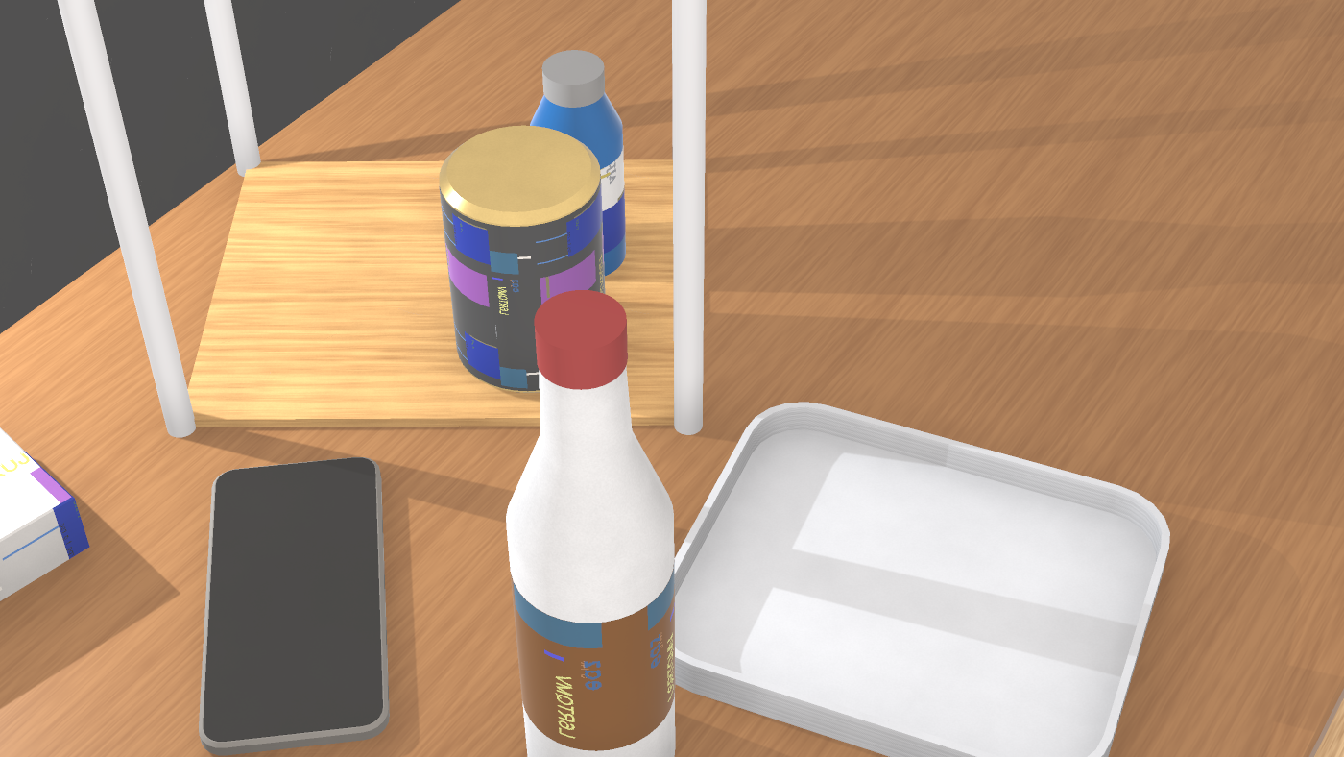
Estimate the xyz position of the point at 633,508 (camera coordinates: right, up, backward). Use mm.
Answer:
(-13, -45, -660)

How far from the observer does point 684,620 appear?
2.706ft

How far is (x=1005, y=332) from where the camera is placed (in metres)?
0.96

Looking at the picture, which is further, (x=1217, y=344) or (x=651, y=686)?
(x=1217, y=344)

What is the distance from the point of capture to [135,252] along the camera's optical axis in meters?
0.84

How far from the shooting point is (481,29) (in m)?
1.17

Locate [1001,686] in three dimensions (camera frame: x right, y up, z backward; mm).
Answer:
(137, -128, -798)

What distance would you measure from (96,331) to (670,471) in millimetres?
306

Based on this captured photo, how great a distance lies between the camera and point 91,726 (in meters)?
0.79

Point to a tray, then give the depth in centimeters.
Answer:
(915,591), 83.6 centimeters

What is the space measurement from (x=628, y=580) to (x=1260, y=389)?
1.333ft

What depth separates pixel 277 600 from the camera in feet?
2.71

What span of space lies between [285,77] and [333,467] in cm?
61.9

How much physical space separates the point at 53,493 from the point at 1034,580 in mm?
431

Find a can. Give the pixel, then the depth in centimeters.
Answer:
(516, 242), 85.8 centimeters

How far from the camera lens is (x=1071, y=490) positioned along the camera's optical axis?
0.87 m

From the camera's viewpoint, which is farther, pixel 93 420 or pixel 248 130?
pixel 248 130

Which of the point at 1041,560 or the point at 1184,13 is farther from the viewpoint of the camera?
the point at 1184,13

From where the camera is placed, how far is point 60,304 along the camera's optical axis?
984 mm
